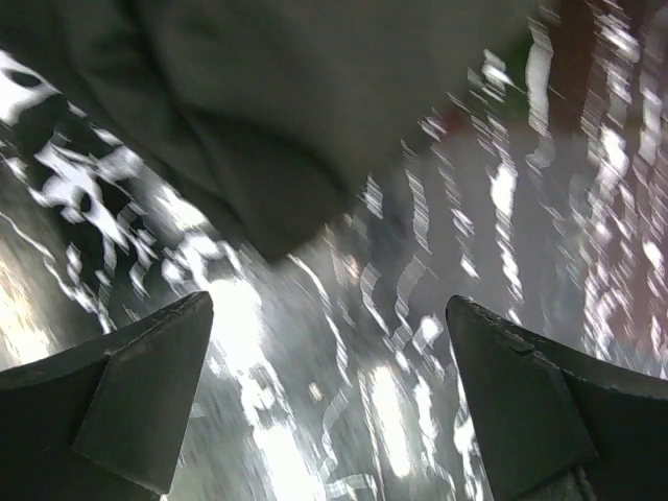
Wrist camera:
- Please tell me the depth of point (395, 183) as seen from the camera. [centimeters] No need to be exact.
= 22
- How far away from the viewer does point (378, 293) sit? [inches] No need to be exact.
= 9
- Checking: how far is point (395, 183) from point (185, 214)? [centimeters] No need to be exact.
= 11
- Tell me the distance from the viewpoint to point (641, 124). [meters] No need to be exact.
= 0.32
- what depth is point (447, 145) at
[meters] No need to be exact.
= 0.23
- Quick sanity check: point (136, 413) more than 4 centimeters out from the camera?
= yes
